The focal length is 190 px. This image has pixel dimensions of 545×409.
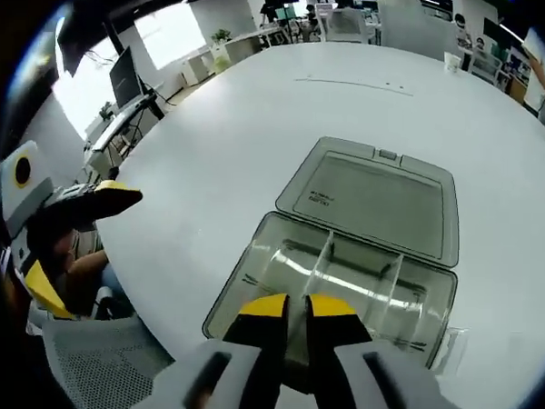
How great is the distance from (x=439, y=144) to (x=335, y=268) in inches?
9.77

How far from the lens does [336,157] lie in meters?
0.207

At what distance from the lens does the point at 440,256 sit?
10.9 cm

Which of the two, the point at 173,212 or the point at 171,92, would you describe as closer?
the point at 173,212

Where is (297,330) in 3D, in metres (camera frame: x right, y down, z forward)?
(0.019, 0.108, 0.138)

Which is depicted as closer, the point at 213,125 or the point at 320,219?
the point at 320,219

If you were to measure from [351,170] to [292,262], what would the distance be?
0.114m

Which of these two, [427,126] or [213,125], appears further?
[213,125]

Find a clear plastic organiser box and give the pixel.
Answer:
[348, 279]

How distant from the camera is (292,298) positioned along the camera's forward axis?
0.511 ft

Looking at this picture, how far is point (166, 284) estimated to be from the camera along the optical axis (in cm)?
20.0

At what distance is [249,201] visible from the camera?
0.233m

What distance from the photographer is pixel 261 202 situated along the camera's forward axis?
0.744 feet

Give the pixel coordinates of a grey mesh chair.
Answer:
(103, 361)

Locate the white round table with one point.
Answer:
(257, 124)

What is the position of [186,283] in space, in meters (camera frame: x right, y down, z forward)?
(-0.102, 0.090, 0.195)

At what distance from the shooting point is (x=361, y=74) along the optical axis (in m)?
0.375

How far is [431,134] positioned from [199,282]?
387 mm

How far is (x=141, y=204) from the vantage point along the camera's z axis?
30.9 centimetres

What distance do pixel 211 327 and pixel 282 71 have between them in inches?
24.76
